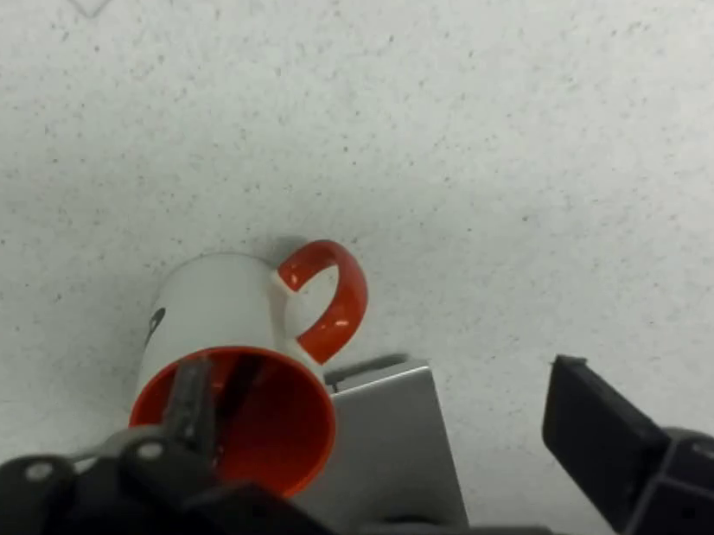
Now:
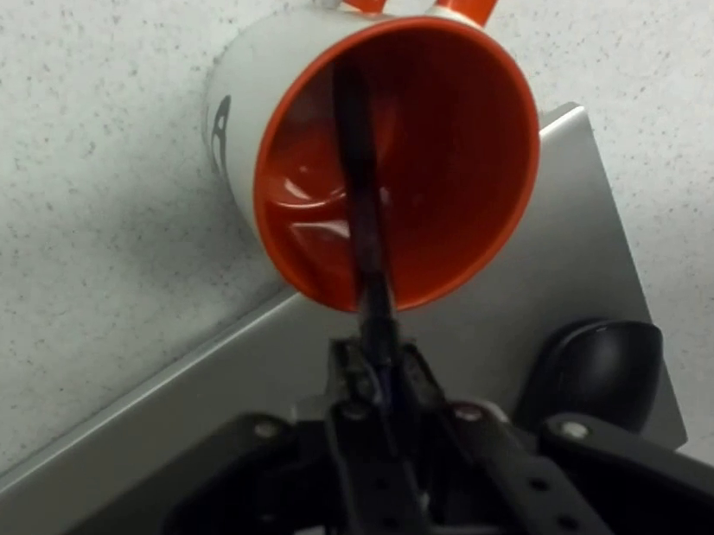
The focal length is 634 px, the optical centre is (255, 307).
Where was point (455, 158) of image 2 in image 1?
[293, 399]
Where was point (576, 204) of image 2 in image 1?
[415, 432]
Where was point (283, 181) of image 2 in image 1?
hidden
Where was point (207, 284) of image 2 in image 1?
[122, 409]
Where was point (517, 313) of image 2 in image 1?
[356, 496]
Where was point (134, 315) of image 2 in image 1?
[61, 416]
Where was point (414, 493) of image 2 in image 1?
on the gripper
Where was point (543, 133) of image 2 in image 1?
[395, 376]
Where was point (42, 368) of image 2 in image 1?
out of view
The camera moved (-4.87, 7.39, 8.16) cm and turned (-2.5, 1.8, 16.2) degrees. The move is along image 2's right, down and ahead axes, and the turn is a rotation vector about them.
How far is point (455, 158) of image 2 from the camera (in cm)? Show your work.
In image 1: (293, 399)
Lens distortion: small
With the camera's turn undone = (293, 399) rotated by (2.5, -1.8, -16.2) degrees = (293, 360)
Shift in y = 360 - 158 = 202 px
Pixels from centre = 360 - 307 = 53 px
Depth = (focal length * move down - pixels from centre * move ahead) / shift = (634 * 7.39 - 53 * 8.16) / 202 = (4685.26 - 432.48) / 202 = 4252.78 / 202 = 21.1 cm
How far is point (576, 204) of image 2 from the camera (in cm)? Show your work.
In image 1: (415, 432)
Lens distortion: small
With the camera's turn undone = (415, 432) rotated by (2.5, -1.8, -16.2) degrees = (418, 357)
Shift in x = 418 - 576 = -158 px
Pixels from centre = 418 - 255 = 163 px
Depth = (focal length * move right - pixels from centre * move ahead) / shift = (634 * (-4.87) - 163 * 8.16) / (-158) = (-3087.58 - 1330.08) / (-158) = -4417.66 / (-158) = 28.0 cm
